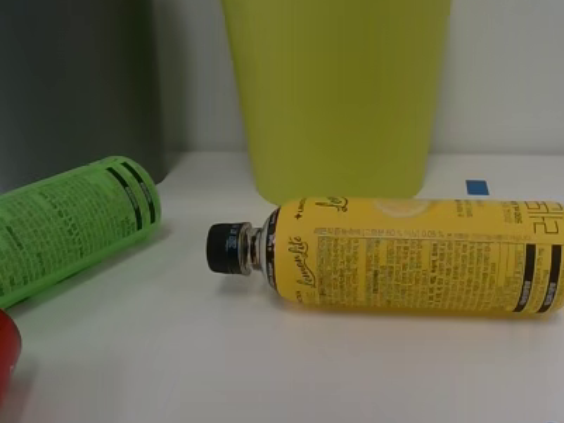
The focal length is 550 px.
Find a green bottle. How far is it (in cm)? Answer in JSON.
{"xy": [45, 233], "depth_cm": 33.3}
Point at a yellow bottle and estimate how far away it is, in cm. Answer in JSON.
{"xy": [485, 259], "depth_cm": 29.2}
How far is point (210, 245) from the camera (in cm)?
32.5
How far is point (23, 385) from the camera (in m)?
0.279
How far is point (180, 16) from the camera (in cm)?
54.6
